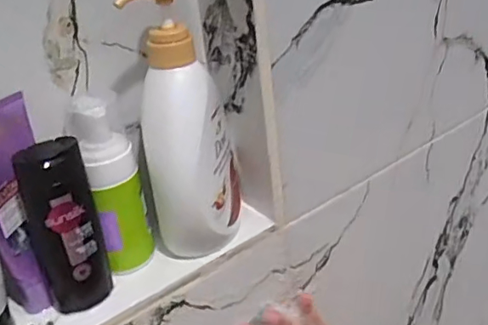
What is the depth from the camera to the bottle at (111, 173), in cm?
41.0
